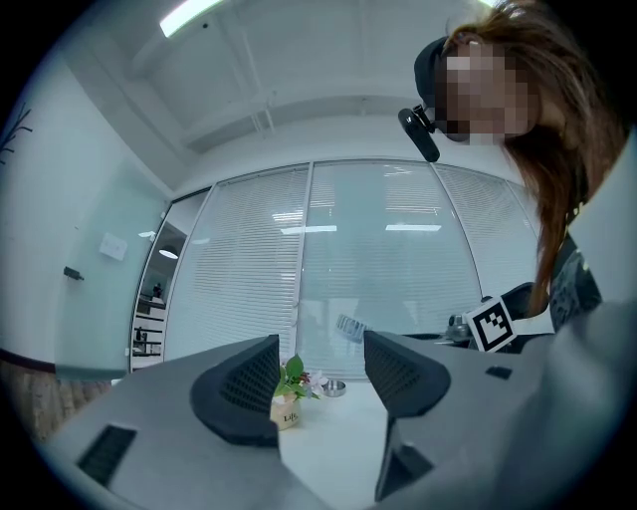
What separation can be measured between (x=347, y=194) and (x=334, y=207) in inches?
5.89

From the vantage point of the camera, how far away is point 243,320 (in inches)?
30.48

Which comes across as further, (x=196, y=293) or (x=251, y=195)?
(x=251, y=195)

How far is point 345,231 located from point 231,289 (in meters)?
0.808

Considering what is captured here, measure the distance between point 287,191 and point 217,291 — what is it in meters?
0.898

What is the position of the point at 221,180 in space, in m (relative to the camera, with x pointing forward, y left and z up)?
(1.328, 1.047, 0.809)

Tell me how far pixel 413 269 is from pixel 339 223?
0.515m

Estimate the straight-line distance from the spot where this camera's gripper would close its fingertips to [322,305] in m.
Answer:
0.677

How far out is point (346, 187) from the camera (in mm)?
1046

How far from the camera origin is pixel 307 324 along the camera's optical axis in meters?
0.729

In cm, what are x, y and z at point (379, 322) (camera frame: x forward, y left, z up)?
(68.5, -29.7, -32.6)

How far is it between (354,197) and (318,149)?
0.718m

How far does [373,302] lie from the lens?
2.381 ft

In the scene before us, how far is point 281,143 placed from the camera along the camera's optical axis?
1.434m

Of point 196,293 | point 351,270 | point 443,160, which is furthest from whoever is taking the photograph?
point 443,160

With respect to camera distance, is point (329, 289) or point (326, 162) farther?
point (326, 162)

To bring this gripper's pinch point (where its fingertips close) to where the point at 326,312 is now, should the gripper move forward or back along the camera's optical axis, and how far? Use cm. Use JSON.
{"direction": "forward", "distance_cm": 63.0}

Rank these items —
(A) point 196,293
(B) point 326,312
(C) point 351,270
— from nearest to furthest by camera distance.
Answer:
(B) point 326,312 → (C) point 351,270 → (A) point 196,293

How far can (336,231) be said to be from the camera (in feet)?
2.997

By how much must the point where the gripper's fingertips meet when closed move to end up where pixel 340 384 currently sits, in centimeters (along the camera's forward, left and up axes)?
(39.7, -7.8, -47.7)

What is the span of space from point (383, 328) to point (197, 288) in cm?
122.9

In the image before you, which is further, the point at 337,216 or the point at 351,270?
the point at 337,216

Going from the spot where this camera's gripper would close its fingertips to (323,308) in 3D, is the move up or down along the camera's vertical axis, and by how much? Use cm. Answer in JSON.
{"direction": "down", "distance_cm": 21.2}

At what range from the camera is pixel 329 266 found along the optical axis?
0.833 meters

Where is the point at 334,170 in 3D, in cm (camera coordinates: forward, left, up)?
(113.9, -12.3, 71.2)

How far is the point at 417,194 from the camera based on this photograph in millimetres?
937

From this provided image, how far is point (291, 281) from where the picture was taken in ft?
2.717
